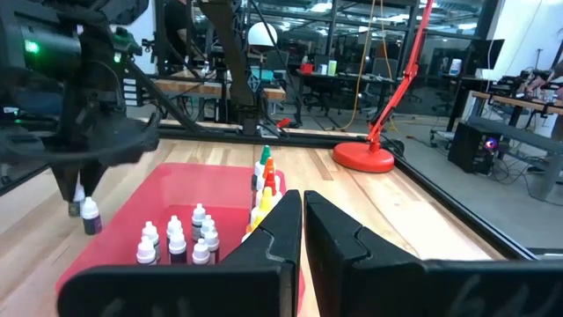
From the lens, the surface at (286, 40) is about 382.6 centimetres away.
The range from the camera to the surface at (400, 180) is 62.7 centimetres.
From the lens, the surface at (152, 252) is about 28.7 centimetres away.
The z-distance from the camera to the surface at (448, 158) is 339.1 centimetres.
In terms of distance to the camera, between the surface at (242, 167) and the surface at (299, 187) the larger belongs to the surface at (299, 187).
